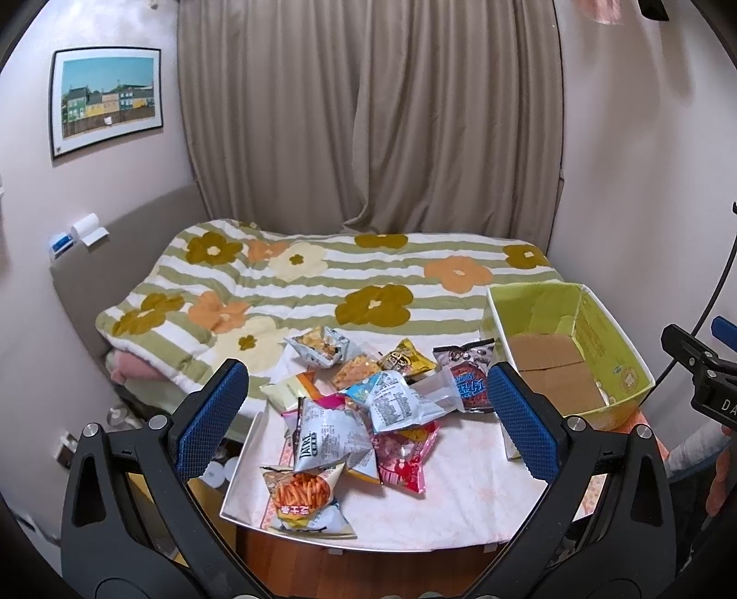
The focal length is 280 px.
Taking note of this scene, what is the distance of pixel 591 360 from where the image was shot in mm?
434

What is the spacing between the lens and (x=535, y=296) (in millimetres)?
538

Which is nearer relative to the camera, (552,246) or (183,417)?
(183,417)

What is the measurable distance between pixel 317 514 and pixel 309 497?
2.9 centimetres

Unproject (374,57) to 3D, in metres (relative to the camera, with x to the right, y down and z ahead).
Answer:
(0.026, -1.124, 1.079)

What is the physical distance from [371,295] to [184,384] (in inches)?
29.29

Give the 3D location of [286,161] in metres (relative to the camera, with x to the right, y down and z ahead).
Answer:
(-0.475, -0.701, 1.469)

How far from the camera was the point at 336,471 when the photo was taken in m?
0.287

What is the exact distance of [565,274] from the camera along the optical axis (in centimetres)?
123.2

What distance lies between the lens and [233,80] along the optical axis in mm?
1235

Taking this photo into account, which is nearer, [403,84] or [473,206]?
[403,84]

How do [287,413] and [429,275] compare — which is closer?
[287,413]

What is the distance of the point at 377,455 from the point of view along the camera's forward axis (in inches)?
13.11

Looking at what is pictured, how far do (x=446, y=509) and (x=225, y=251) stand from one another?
137.2 centimetres

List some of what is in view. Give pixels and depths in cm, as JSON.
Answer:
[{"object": "bench", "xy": [460, 497], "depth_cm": 28.1}, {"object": "dark bag", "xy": [467, 378], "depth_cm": 42.1}]

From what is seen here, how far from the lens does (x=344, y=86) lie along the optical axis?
1.200 meters

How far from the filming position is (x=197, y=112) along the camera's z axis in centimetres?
127.7

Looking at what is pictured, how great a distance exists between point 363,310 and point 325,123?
1.020m
